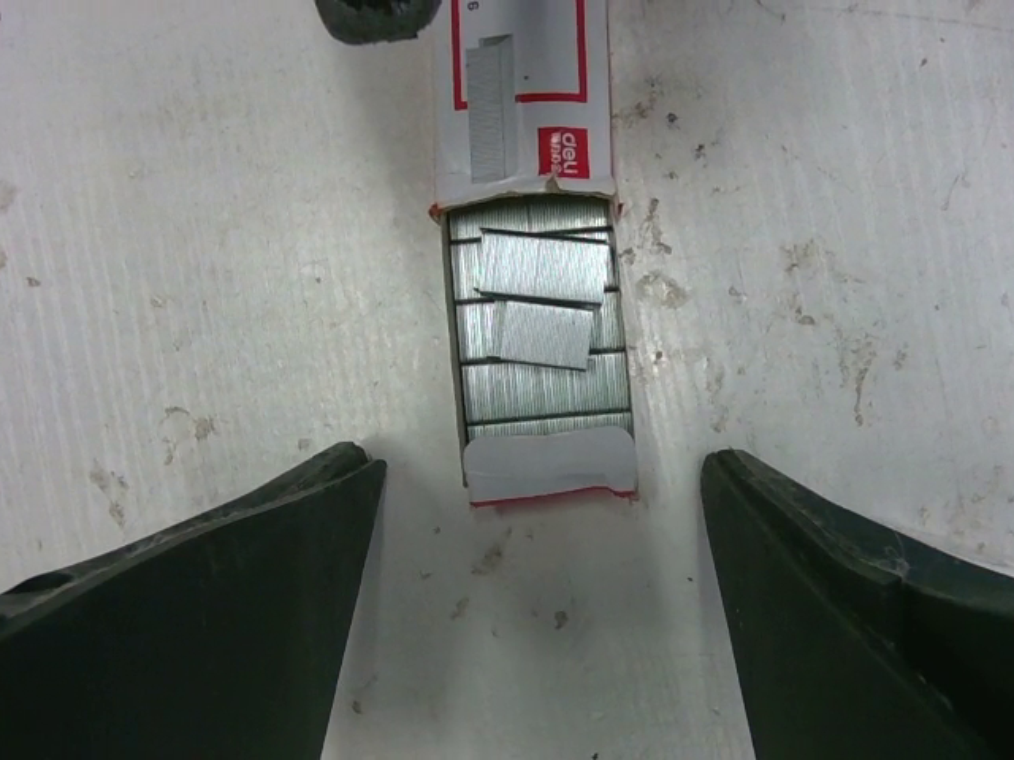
true width of the silvery staple strip located at (534, 268) (inches) = 0.5
the silvery staple strip located at (534, 268) longest visible dimension (inches) = 1.0
depth of the silvery staple strip located at (534, 268) (inches) = 5.7
